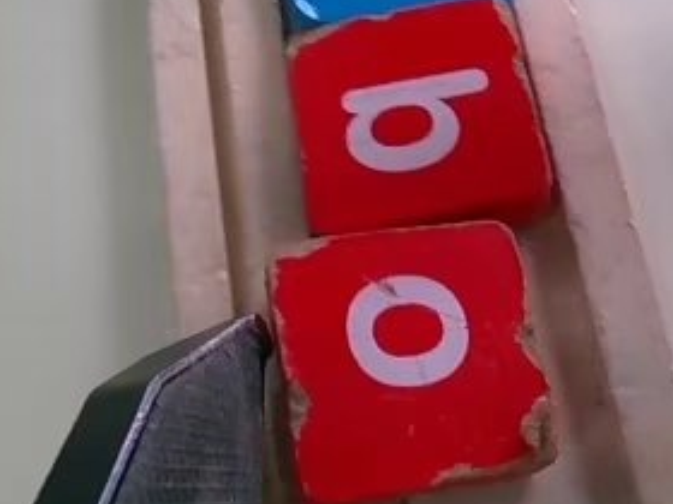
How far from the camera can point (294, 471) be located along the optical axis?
11.1cm

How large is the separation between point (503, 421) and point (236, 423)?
3.1 cm

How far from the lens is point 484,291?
11.2 cm

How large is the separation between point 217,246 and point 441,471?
4.3 centimetres

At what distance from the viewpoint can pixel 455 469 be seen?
0.105m

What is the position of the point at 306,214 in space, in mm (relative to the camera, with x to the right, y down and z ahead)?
(-4, -5, 129)

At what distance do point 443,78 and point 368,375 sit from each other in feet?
0.139

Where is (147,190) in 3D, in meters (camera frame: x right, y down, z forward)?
(-0.027, -0.009, 0.142)

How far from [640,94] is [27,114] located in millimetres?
92

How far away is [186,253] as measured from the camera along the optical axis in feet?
0.416

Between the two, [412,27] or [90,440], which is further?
[412,27]

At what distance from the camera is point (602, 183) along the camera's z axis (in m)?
0.129

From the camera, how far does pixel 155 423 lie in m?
0.078

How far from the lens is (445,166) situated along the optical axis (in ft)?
0.397

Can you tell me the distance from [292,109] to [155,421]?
0.219 ft

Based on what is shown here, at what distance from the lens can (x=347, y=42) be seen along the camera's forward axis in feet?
0.421

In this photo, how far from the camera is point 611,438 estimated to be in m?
0.117

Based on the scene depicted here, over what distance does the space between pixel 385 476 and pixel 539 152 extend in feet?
0.152

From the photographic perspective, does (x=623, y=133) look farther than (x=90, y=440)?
Yes

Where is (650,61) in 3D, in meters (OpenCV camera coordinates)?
(0.049, -0.030, 0.144)
